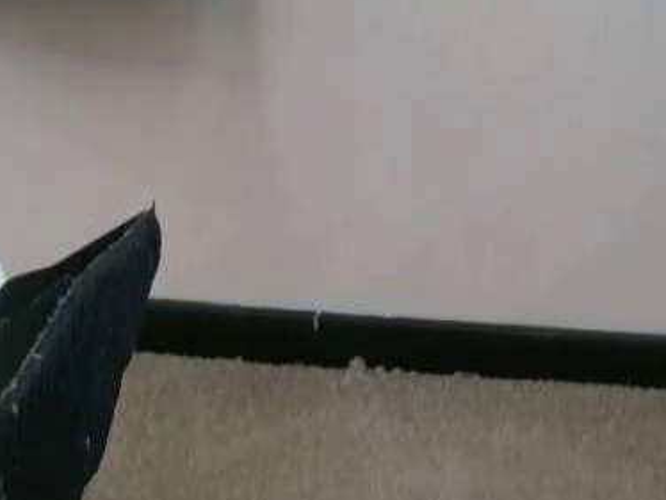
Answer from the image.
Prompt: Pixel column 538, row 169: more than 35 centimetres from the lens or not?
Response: Yep.

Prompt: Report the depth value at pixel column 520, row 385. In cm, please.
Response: 58.7

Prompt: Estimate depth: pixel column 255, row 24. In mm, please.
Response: 488

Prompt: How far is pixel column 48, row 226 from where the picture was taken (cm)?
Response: 58.5

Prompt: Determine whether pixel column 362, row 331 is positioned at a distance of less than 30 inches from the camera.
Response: Yep.

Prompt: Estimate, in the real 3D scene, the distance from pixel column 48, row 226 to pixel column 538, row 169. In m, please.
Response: 0.475

